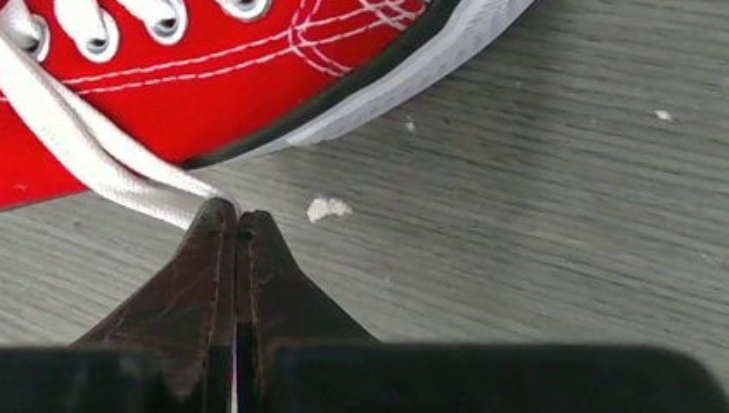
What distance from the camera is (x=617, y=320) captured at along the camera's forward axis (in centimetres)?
15.1

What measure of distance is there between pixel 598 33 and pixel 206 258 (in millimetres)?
78

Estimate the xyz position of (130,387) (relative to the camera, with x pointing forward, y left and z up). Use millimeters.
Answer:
(36, 11, -9)

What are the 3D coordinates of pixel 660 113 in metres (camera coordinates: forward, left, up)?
(0.136, -0.050, 0.016)

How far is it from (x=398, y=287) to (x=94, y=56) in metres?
0.08

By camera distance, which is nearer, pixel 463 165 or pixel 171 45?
pixel 171 45

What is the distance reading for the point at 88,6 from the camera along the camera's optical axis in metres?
0.12

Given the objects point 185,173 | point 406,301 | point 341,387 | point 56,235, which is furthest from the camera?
point 56,235

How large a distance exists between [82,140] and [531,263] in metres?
0.09

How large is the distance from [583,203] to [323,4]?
6.6 centimetres

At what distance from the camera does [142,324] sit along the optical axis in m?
0.09

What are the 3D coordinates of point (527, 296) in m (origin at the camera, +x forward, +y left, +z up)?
(0.155, -0.031, -0.017)

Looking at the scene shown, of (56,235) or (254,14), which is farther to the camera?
(56,235)

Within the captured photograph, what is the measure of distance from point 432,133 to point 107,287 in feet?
0.32

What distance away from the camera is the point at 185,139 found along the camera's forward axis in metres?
0.13

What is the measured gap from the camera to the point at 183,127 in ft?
0.42

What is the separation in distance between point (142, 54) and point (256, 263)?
41mm

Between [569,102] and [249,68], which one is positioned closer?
[249,68]

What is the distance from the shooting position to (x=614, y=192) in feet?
0.47

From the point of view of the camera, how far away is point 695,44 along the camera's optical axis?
131 millimetres

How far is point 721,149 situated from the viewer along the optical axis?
135 mm

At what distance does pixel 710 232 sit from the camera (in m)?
0.14

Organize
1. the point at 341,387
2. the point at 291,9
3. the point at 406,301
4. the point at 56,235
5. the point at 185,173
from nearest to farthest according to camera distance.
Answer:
the point at 341,387
the point at 291,9
the point at 185,173
the point at 406,301
the point at 56,235
